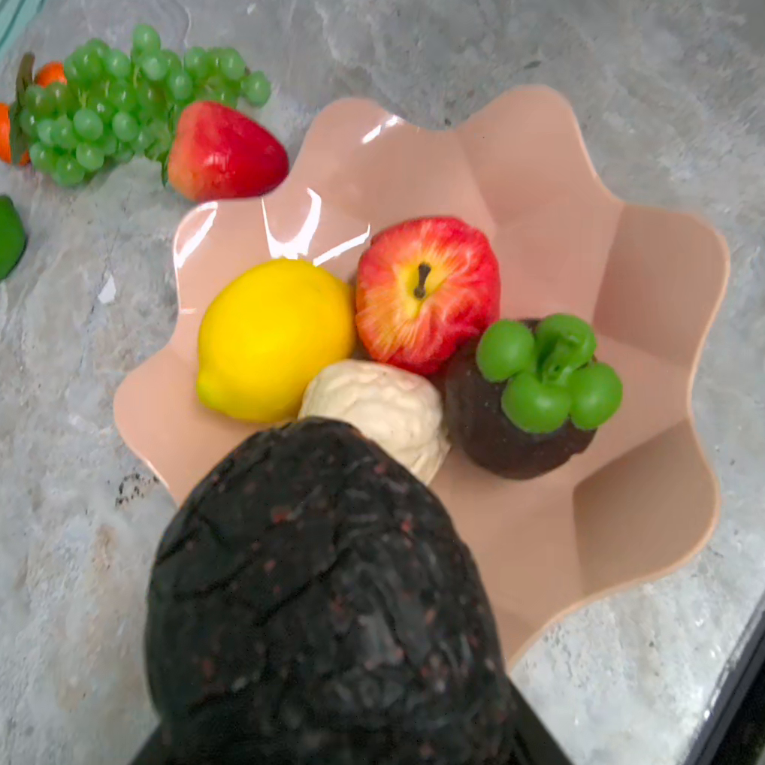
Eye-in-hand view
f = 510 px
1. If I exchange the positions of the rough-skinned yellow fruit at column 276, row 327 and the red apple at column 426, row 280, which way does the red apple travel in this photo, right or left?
Left.
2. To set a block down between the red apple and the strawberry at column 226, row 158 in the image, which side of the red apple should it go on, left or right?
Left.
